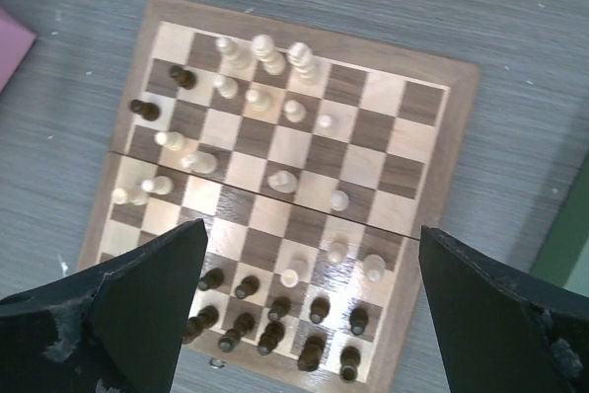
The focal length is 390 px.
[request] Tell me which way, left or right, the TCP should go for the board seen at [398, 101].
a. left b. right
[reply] b. right
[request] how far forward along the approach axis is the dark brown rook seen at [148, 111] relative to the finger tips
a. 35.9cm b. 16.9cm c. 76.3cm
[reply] b. 16.9cm
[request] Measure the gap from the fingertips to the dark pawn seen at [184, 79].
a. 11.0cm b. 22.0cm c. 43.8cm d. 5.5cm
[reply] b. 22.0cm
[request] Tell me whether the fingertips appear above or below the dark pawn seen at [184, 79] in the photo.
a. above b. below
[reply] b. below
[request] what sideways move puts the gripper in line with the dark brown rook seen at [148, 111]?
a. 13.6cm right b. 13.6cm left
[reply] b. 13.6cm left
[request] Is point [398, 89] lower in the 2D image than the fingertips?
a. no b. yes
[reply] a. no
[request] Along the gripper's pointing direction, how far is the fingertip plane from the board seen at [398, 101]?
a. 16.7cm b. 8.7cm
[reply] a. 16.7cm
